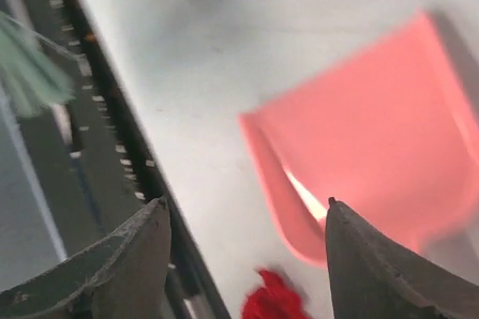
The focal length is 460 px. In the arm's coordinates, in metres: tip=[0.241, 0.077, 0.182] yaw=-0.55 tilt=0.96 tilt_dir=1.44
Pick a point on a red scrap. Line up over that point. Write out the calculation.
Red scrap: pixel (275, 316)
Going straight down, the gripper lands at: (380, 171)
Error right in the picture ≈ -0.068 m
Error up in the picture ≈ -0.105 m
Picture right, in the arm's axes = (cos(yaw), sin(yaw)) = (cos(-0.55), sin(-0.55)) = (0.853, -0.523)
Picture up, in the arm's axes = (-sin(yaw), cos(yaw)) = (0.523, 0.853)
Move = error right × picture right + error up × picture up = -0.068 × (0.853, -0.523) + (-0.105) × (0.523, 0.853) = (-0.113, -0.054) m
Target = tip + move = (0.241, 0.077) + (-0.113, -0.054) = (0.128, 0.023) m
Distance to move = √((-0.113)² + (-0.054)²) = 0.125 m
Lined up before the move (within 0.02 m)? 0.125 ≥ 0.02, so no
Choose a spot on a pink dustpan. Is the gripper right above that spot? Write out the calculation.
Pink dustpan: pixel (367, 139)
Going straight down, the gripper lands at: (380, 171)
Error right in the picture ≈ -0.009 m
Error up in the picture ≈ 0.021 m
Picture right, in the arm's axes = (cos(yaw), sin(yaw)) = (cos(-0.55), sin(-0.55)) = (0.853, -0.523)
Picture up, in the arm's axes = (-sin(yaw), cos(yaw)) = (0.523, 0.853)
Move = error right × picture right + error up × picture up = -0.009 × (0.853, -0.523) + 0.021 × (0.523, 0.853) = (0.003, 0.023) m
Target = tip + move = (0.241, 0.077) + (0.003, 0.023) = (0.244, 0.100) m
Distance to move = √(0.003² + 0.023²) = 0.023 m
Lined up (within 0.02 m)? 0.023 ≥ 0.02, so no
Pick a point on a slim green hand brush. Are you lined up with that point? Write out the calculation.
Slim green hand brush: pixel (35, 81)
Going straight down, the gripper lands at: (380, 171)
Error right in the picture ≈ -0.167 m
Error up in the picture ≈ 0.054 m
Picture right, in the arm's axes = (cos(yaw), sin(yaw)) = (cos(-0.55), sin(-0.55)) = (0.853, -0.523)
Picture up, in the arm's axes = (-sin(yaw), cos(yaw)) = (0.523, 0.853)
Move = error right × picture right + error up × picture up = -0.167 × (0.853, -0.523) + 0.054 × (0.523, 0.853) = (-0.114, 0.133) m
Target = tip + move = (0.241, 0.077) + (-0.114, 0.133) = (0.127, 0.210) m
Distance to move = √((-0.114)² + 0.133²) = 0.175 m
Lined up (within 0.02 m)? 0.175 ≥ 0.02, so no
